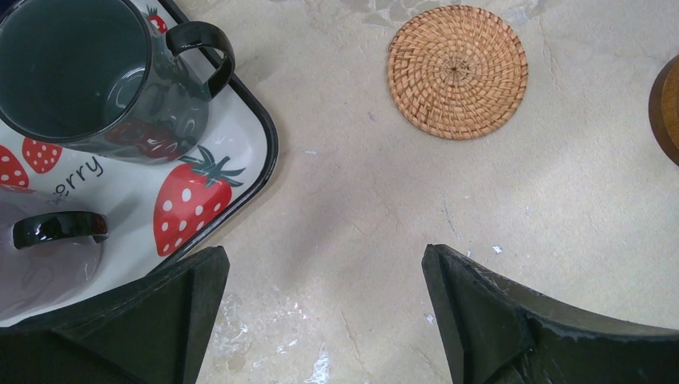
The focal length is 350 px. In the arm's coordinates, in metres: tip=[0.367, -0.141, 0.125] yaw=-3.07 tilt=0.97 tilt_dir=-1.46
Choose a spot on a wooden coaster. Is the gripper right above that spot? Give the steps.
Wooden coaster: at (660, 99)
Going straight down, the gripper lands at: (341, 249)
Error right in the picture ≈ 0.237 m
Error up in the picture ≈ 0.110 m
Picture right, in the arm's axes = (cos(yaw), sin(yaw)) = (cos(-3.07), sin(-3.07)) = (-0.997, -0.072)
Picture up, in the arm's axes = (-sin(yaw), cos(yaw)) = (0.072, -0.997)
Move = error right × picture right + error up × picture up = 0.237 × (-0.997, -0.072) + 0.110 × (0.072, -0.997) = (-0.228, -0.127) m
New position = tip + move = (0.367, -0.141) + (-0.228, -0.127) = (0.139, -0.268) m
Distance to move = √((-0.228)² + (-0.127)²) = 0.261 m
Lined up (within 0.02 m)? 0.261 ≥ 0.02, so no
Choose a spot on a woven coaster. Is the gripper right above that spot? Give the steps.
Woven coaster: at (458, 66)
Going straight down, the gripper lands at: (341, 249)
Error right in the picture ≈ 0.089 m
Error up in the picture ≈ 0.139 m
Picture right, in the arm's axes = (cos(yaw), sin(yaw)) = (cos(-3.07), sin(-3.07)) = (-0.997, -0.072)
Picture up, in the arm's axes = (-sin(yaw), cos(yaw)) = (0.072, -0.997)
Move = error right × picture right + error up × picture up = 0.089 × (-0.997, -0.072) + 0.139 × (0.072, -0.997) = (-0.079, -0.145) m
New position = tip + move = (0.367, -0.141) + (-0.079, -0.145) = (0.288, -0.286) m
Distance to move = √((-0.079)² + (-0.145)²) = 0.165 m
Lined up (within 0.02 m)? 0.165 ≥ 0.02, so no
